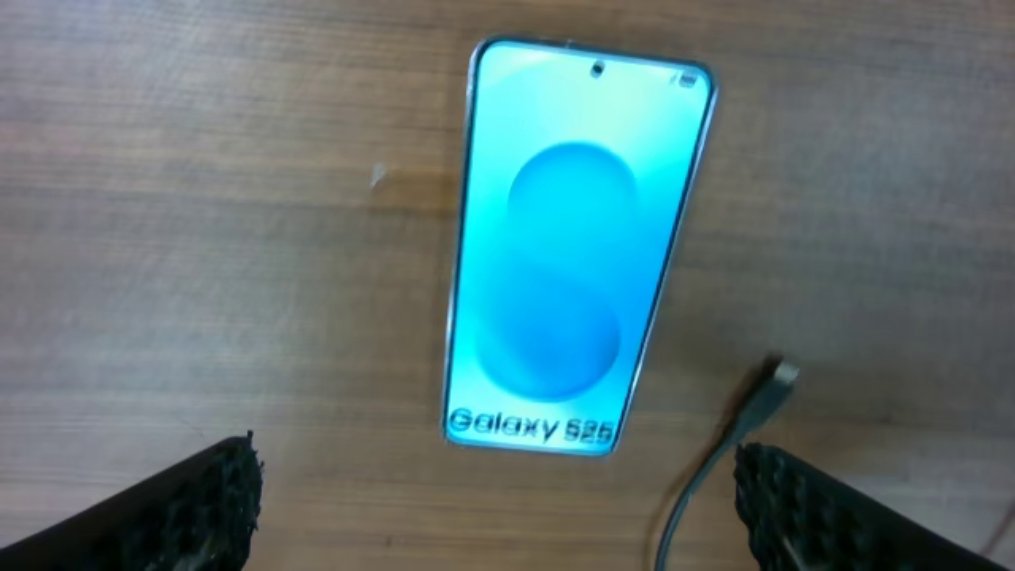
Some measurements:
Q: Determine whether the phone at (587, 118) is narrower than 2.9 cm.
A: No.
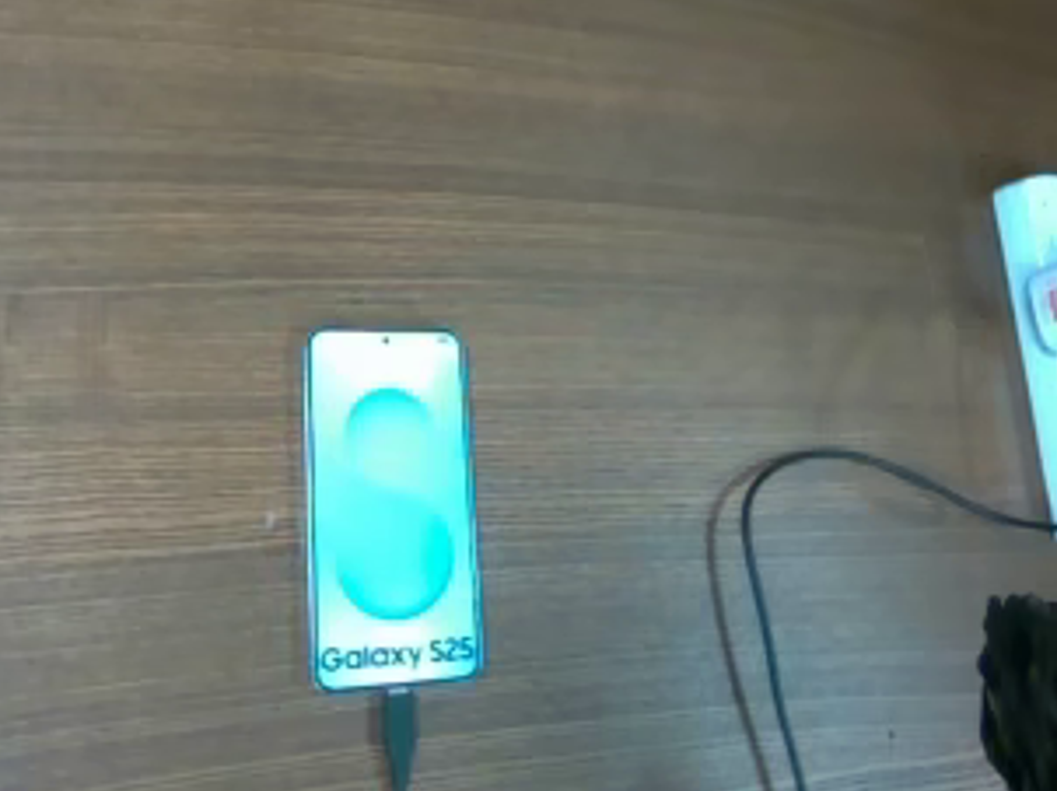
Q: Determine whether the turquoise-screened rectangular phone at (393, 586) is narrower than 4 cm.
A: No.
